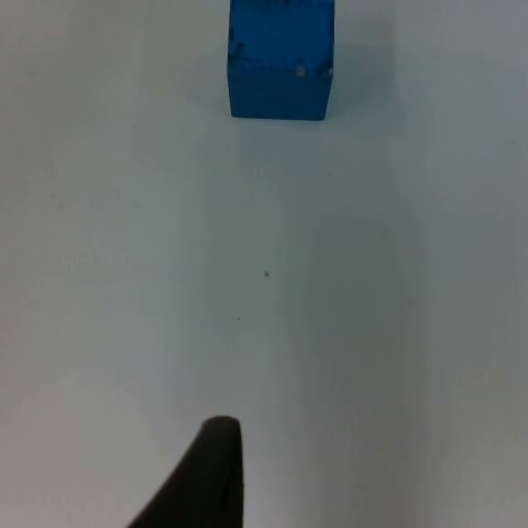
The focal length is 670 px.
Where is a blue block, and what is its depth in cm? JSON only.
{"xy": [281, 39], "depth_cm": 31.8}
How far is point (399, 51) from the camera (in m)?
0.376
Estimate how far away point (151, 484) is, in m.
0.327
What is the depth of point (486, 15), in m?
0.380
